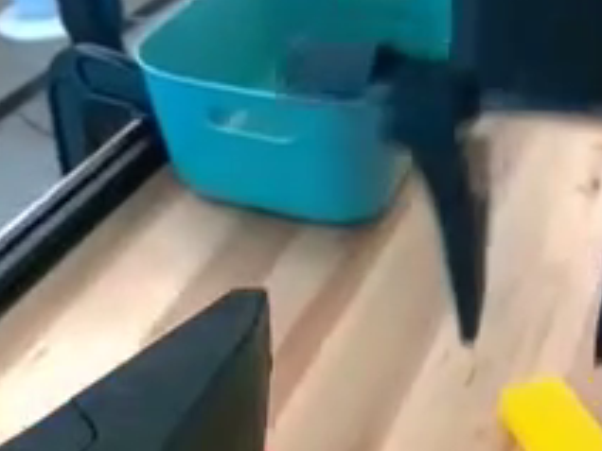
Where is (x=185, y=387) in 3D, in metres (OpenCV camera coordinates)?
(-0.009, 0.014, 0.079)

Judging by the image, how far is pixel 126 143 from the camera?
19.81 inches

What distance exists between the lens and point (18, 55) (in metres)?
2.591

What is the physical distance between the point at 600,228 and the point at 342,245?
0.428 feet

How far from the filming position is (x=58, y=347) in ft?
1.336

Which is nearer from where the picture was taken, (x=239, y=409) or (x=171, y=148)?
(x=239, y=409)

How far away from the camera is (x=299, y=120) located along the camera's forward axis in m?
0.423

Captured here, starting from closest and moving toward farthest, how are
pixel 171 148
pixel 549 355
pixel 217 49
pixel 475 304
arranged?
pixel 475 304
pixel 549 355
pixel 171 148
pixel 217 49

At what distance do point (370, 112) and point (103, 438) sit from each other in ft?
1.172

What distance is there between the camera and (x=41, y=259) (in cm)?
44.8

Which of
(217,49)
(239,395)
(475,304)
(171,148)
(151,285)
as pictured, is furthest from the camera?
(217,49)

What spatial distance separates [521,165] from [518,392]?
0.597 feet

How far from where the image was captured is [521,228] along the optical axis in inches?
18.13

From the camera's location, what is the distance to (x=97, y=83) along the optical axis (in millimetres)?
537

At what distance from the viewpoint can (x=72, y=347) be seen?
1.334 feet

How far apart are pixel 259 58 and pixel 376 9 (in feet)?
0.267

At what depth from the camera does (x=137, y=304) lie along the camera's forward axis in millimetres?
427

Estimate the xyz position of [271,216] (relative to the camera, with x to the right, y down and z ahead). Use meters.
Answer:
(-0.014, -0.005, 0.477)

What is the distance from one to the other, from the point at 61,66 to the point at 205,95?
0.505 feet

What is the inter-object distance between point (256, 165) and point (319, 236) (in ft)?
0.155

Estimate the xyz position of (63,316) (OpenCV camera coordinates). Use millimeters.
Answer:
(-105, 40, 424)

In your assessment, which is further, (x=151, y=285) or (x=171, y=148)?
(x=171, y=148)

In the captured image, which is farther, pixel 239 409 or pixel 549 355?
pixel 549 355
